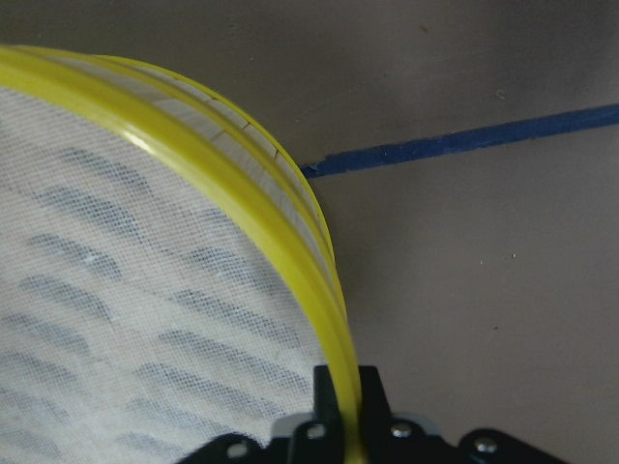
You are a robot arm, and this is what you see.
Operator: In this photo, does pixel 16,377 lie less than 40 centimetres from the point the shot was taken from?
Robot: yes
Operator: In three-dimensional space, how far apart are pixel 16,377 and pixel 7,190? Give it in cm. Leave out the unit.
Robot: 7
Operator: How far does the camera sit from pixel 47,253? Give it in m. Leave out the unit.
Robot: 0.14
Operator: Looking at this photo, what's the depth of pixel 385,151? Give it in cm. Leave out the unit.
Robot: 22
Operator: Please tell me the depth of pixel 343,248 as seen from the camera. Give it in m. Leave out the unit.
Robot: 0.24
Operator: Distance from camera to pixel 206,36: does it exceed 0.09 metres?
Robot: yes
